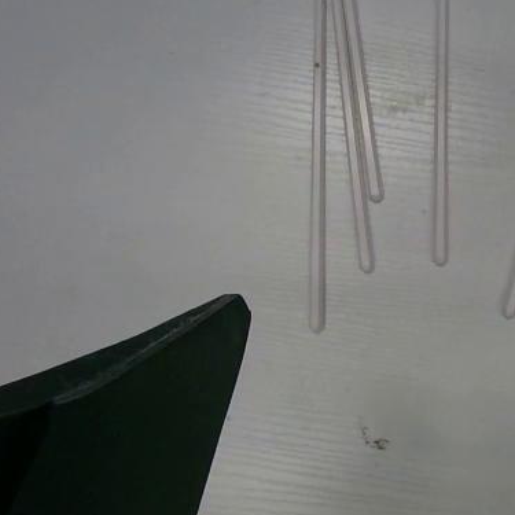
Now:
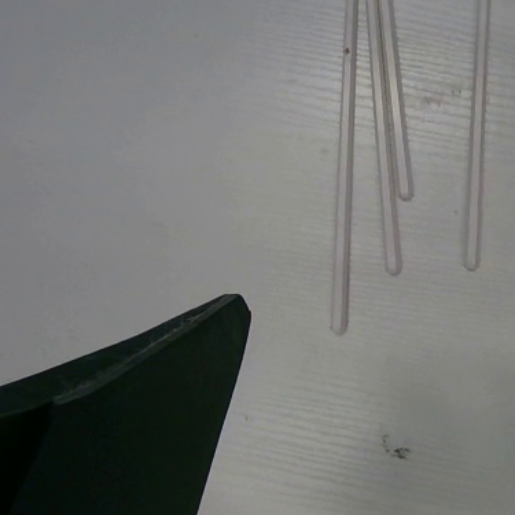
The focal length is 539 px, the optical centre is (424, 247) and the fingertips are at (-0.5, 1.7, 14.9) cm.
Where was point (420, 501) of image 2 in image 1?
[401, 491]
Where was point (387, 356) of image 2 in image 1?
[364, 350]
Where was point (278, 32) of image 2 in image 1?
[251, 48]
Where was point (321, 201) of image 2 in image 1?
[296, 205]
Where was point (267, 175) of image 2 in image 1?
[243, 182]
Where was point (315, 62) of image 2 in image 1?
[286, 76]
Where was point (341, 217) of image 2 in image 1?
[315, 220]
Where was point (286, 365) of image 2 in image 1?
[266, 365]
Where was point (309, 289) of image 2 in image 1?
[287, 289]
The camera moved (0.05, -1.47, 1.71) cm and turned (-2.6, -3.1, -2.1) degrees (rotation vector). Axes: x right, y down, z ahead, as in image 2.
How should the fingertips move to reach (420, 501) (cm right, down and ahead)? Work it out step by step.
In image 1: (401, 491)
Lens distortion: small
Corrected for the turn = (401, 491) rotated by (2.6, 3.1, 2.1) degrees = (422, 461)
Disparity in y = 461 - 501 = -40 px
Pixels from centre = 461 - 247 = 214 px
Depth = (focal length * move down - pixels from centre * move ahead) / disparity = (539 * (-1.47) - 214 * 1.71) / (-40) = (-792.33 - 365.94) / (-40) = -1158.27 / (-40) = 29.0 cm
Right of the camera = (x - centre x) * depth / focal length = (420 - 424) * 29.0 / 539 = -0.2 cm
Down from the camera = (y - centre y) * depth / focal length = (501 - 247) * 29.0 / 539 = 13.7 cm
From the fingertips = (right, down, depth) - fingertips = (-0.2, 13.7, 29.0) - (-0.5, 1.7, 14.9) = (0.3, 12.0, 14.1) cm
If I closed now, would that point be between the fingertips? no
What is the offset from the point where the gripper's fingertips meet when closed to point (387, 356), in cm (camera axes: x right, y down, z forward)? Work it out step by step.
In image 1: (364, 350)
Lens distortion: small
Corrected for the turn = (364, 350) rotated by (2.6, 3.1, 2.1) degrees = (390, 323)
Disparity in y = 323 - 356 = -33 px
Pixels from centre = 323 - 247 = 76 px
Depth = (focal length * move down - pixels from centre * move ahead) / disparity = (539 * (-1.47) - 76 * 1.71) / (-33) = (-792.33 - 129.96) / (-33) = -922.29 / (-33) = 27.9 cm
Right of the camera = (x - centre x) * depth / focal length = (387 - 424) * 27.9 / 539 = -1.9 cm
Down from the camera = (y - centre y) * depth / focal length = (356 - 247) * 27.9 / 539 = 5.6 cm
From the fingertips = (right, down, depth) - fingertips = (-1.9, 5.6, 27.9) - (-0.5, 1.7, 14.9) = (-1.4, 3.9, 13.0) cm
If I closed now, would that point be between the fingertips? no
